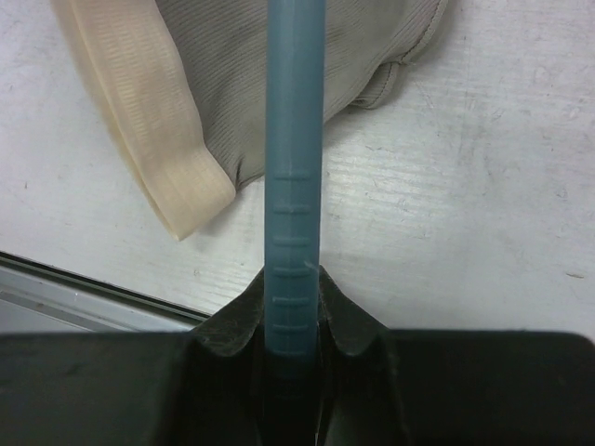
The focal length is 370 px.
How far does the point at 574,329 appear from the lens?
143 millimetres

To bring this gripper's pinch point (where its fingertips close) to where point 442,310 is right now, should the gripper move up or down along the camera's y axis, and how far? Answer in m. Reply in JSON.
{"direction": "down", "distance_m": 0.019}

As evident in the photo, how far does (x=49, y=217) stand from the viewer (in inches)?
8.32

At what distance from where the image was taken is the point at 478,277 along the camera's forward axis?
0.15 meters

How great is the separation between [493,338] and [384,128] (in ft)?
0.48

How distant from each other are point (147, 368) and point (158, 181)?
0.463 ft

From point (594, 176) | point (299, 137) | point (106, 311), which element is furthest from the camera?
point (106, 311)

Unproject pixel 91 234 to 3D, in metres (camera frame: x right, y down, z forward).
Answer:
(-0.114, 0.007, 0.203)

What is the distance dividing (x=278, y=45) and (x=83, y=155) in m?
0.19

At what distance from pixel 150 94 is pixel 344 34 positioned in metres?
0.09

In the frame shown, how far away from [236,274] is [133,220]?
2.63 inches

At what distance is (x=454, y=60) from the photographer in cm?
16.5

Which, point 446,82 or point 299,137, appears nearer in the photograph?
point 299,137

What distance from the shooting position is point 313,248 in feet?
0.24

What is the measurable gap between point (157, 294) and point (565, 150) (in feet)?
0.65

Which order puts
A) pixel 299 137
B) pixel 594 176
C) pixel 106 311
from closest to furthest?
pixel 299 137 < pixel 594 176 < pixel 106 311

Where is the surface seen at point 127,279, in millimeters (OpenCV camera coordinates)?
(-90, 31, 194)

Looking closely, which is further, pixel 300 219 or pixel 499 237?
pixel 499 237

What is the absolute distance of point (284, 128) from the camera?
6.8cm

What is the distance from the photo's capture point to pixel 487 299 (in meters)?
0.15

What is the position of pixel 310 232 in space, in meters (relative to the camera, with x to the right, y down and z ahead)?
(0.003, 0.002, 0.073)

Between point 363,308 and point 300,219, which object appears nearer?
point 300,219

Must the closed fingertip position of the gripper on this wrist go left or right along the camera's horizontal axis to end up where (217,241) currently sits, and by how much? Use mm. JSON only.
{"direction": "left", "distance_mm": 36}

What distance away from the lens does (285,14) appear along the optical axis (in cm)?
6.5

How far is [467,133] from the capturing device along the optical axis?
0.16m

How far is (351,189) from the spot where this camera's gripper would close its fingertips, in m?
0.05

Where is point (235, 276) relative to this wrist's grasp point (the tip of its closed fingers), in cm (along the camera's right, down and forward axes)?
(-2.6, 0.8, 3.0)
